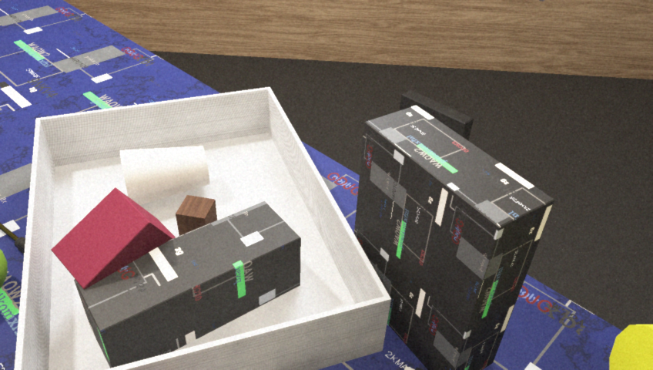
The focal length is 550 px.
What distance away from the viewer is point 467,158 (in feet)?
1.430

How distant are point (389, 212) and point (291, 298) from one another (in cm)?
15.7

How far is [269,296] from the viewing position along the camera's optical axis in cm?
56.2

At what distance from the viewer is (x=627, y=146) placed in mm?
2572

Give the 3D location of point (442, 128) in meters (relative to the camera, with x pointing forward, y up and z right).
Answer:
(0.470, 0.048, 0.098)

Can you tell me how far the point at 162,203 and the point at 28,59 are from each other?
49.8 centimetres

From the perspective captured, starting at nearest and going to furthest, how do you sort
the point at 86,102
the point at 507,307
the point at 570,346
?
the point at 507,307
the point at 570,346
the point at 86,102

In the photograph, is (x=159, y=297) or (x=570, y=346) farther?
(x=570, y=346)

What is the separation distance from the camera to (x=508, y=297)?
1.491ft

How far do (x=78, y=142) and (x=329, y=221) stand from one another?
360 millimetres

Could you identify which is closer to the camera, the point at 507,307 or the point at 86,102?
the point at 507,307

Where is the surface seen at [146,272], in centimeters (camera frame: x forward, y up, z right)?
(49.9, -7.9, -16.2)

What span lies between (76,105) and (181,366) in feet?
1.867

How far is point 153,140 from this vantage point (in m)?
0.759

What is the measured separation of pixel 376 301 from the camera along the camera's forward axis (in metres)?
0.482

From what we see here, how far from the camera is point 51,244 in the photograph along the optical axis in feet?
2.020

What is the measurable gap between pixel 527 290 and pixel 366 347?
0.658 feet

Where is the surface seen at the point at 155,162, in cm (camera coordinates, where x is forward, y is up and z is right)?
(64.5, 2.6, -19.8)

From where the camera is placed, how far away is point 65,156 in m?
0.728

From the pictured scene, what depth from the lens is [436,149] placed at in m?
0.444

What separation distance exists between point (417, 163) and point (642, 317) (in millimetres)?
1709

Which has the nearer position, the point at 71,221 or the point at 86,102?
the point at 71,221

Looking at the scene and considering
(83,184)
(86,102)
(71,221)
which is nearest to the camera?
(71,221)
